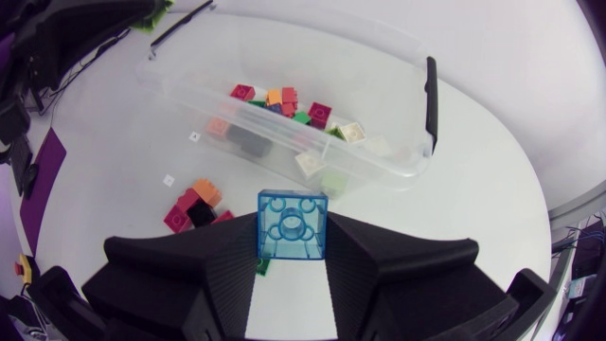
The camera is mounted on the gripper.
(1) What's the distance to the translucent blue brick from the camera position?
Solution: Approximately 0.095m
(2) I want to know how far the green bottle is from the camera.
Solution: Can't see any green bottle
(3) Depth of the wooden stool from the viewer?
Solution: Not in view
